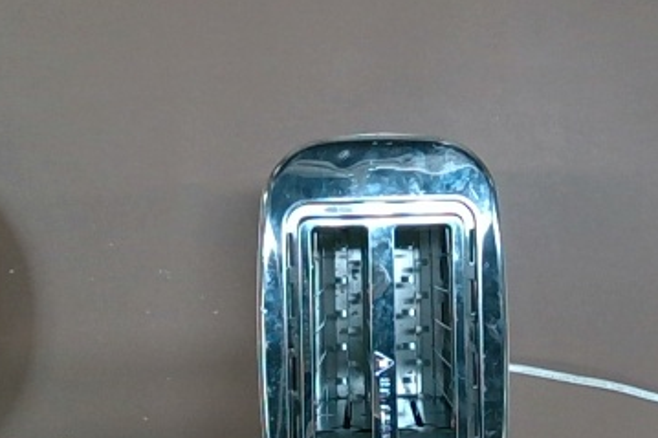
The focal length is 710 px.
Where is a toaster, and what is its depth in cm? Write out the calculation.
Pixel: (383, 332)
Opposite edges: (259, 336), (506, 336)
Size in the image = 506 − 259 = 247 px
True size ≈ 15.5 cm
Distance = focal length × true size ÷ size in the image = 710 × 15.5 ÷ 247 = 44.6 cm
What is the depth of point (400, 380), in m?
0.485
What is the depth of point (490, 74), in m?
0.631
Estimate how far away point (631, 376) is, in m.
0.621
